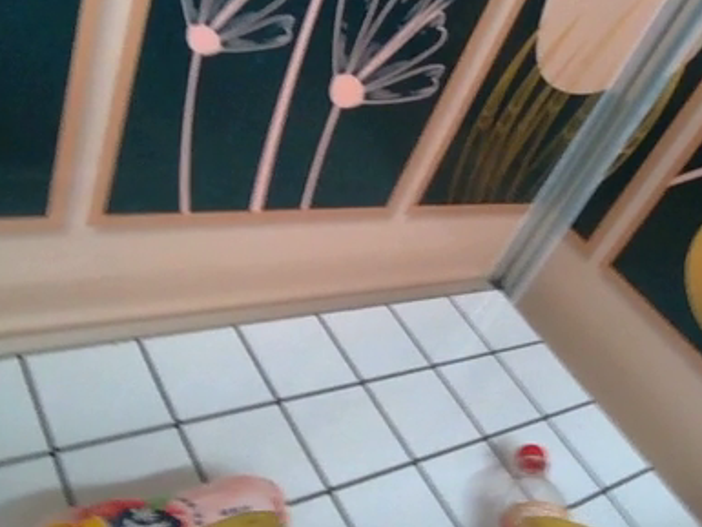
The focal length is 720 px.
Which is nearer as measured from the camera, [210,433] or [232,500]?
[232,500]

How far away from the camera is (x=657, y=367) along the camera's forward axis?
85.6cm

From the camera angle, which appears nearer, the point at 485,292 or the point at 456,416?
the point at 456,416

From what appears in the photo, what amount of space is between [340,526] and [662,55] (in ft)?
2.055

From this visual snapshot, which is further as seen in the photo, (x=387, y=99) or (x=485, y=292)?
(x=485, y=292)

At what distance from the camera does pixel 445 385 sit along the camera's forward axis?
77.8 cm

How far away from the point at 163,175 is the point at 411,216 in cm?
31.1

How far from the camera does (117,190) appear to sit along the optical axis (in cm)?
59.6

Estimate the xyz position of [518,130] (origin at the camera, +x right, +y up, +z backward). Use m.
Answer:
(0.191, 0.151, -0.817)

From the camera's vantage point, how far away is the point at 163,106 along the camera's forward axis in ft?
1.849

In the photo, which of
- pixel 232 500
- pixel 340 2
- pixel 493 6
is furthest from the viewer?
pixel 493 6

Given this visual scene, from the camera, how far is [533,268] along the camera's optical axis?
0.987m

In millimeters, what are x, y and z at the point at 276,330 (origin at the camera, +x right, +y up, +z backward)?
(-76, -70, -745)

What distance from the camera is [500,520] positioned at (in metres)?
0.645

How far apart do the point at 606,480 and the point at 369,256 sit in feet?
1.180

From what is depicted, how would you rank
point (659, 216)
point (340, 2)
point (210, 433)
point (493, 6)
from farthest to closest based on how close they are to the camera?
point (659, 216) > point (493, 6) > point (210, 433) > point (340, 2)

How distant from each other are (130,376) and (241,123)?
0.238 meters

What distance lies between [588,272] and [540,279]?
0.077 m

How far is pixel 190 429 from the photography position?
0.613 meters

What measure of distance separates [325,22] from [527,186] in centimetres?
41.6

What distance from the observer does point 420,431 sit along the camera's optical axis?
0.710 meters

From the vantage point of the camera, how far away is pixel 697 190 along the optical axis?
0.807 meters

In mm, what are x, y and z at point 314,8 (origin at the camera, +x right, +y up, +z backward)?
(-28, 198, -569)
